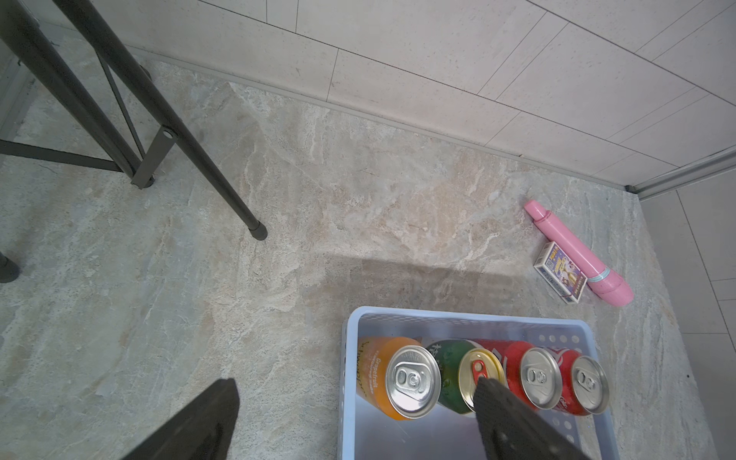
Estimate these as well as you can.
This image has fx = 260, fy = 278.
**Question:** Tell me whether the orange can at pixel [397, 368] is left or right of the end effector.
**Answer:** right

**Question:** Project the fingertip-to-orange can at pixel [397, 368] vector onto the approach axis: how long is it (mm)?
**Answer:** about 85 millimetres

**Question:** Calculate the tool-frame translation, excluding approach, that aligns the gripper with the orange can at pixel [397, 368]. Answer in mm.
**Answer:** 34 millimetres right / 99 millimetres down

